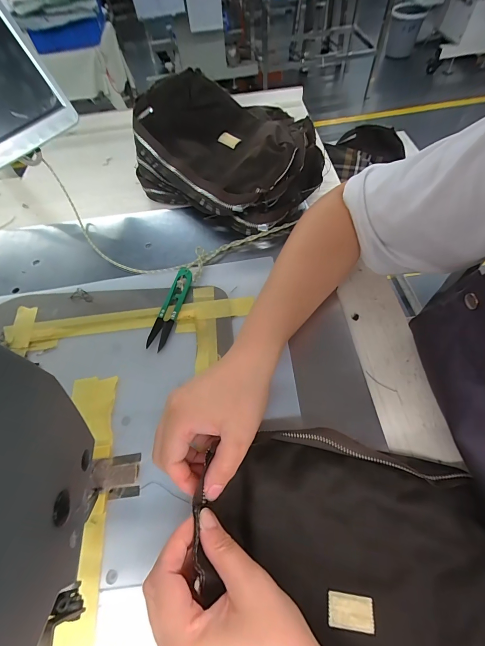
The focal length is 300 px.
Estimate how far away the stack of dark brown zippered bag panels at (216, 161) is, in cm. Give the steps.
Endpoints: (134, 108), (319, 187)
Real span ≈ 29.7 cm
Apparent span = √((319 − 134)² + (187 − 108)²) = 201 px
Depth = focal length × real span / apparent span = 300 × 29.7 / 201 = 44.3 cm
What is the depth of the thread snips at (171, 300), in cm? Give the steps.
Endpoints: (183, 267), (147, 348)
Real span ≈ 10.1 cm
Apparent span = √((183 − 147)² + (348 − 267)²) = 89 px
Depth = focal length × real span / apparent span = 300 × 10.1 / 89 = 34.0 cm
